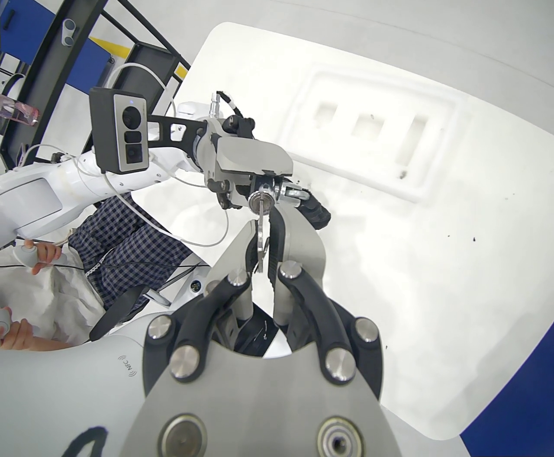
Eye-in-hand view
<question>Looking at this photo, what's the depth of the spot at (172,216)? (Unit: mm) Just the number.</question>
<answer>580</answer>
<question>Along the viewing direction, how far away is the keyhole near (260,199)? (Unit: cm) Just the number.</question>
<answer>13.9</answer>
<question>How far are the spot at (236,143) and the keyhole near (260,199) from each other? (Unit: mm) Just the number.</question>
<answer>53</answer>
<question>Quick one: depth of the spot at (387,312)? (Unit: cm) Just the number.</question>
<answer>39.4</answer>
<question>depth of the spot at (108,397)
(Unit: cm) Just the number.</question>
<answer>25.0</answer>
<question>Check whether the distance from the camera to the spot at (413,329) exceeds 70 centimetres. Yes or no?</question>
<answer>No</answer>
